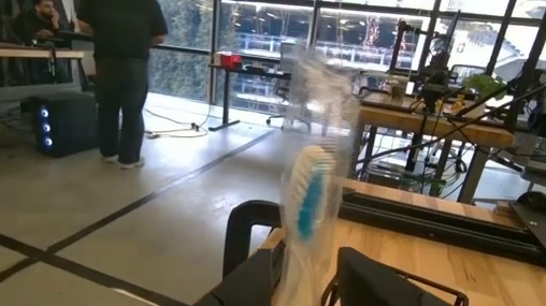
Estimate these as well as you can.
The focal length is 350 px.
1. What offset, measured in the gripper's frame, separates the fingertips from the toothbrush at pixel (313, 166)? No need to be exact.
Right 1 mm, then up 28 mm, then forward 6 mm.
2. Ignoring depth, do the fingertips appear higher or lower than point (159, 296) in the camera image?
Higher.
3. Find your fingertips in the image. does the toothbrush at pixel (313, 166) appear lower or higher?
Higher.
